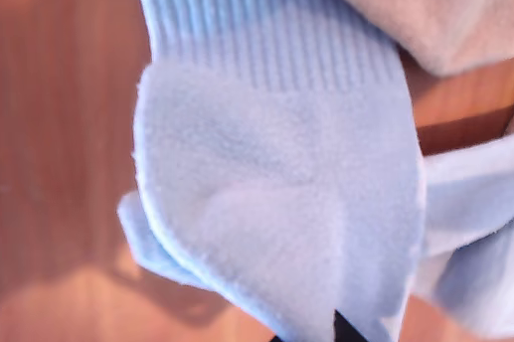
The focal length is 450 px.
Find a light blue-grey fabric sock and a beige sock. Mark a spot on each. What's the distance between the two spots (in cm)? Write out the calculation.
Light blue-grey fabric sock: pixel (278, 200), depth ≈ 11.6 cm
Beige sock: pixel (455, 31), depth ≈ 12.8 cm
Gap across the image ≈ 6.9 cm
Depth gap = 12.8 - 11.6 = 1.2 cm
Straight-line distance = √(gap across the image² + depth gap²) = √(6.9² + 1.2²) = 7.0 cm
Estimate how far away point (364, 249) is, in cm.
12.3
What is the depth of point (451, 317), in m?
0.171
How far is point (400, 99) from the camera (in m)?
0.133
